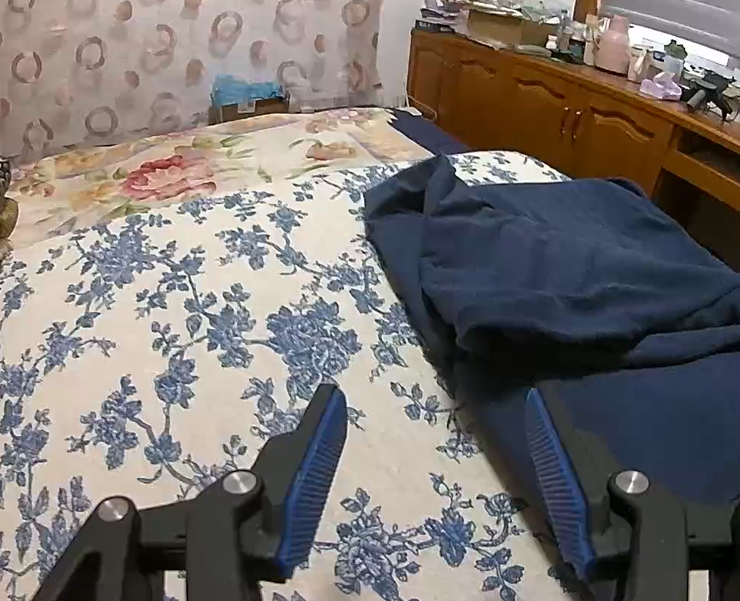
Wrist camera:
In this image, the depth of the spot at pixel x=522, y=553 is roughly 0.161 metres.
The spot at pixel x=587, y=542 and the spot at pixel x=627, y=121 sit about 1.480 metres from each other.
The estimated depth of the spot at pixel x=587, y=542 from the camera is 0.063 metres.
Between the spot at pixel x=342, y=521 and the spot at pixel x=319, y=451, the distance is 0.100 metres.
